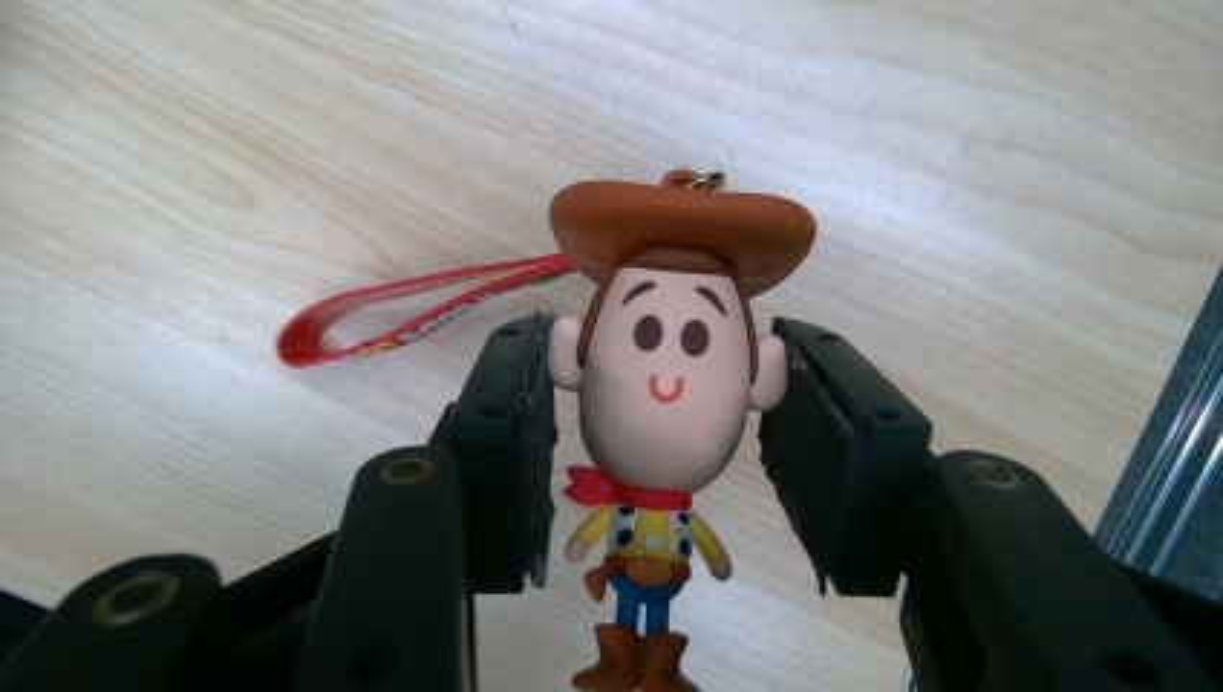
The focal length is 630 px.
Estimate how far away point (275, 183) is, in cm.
18.2
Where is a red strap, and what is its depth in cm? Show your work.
Location: (304, 353)
Edges: (418, 279), (430, 333)
Size in the image = sqrt((430 - 418)^2 + (333 - 279)^2) = 55 px
Actual size ≈ 1.6 cm
Depth = focal length * actual size / size in the image = 630 * 1.6 / 55 = 18.3 cm
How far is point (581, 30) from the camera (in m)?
0.183
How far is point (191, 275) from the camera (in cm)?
18.3
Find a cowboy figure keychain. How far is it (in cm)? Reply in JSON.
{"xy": [650, 393], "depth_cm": 9.0}
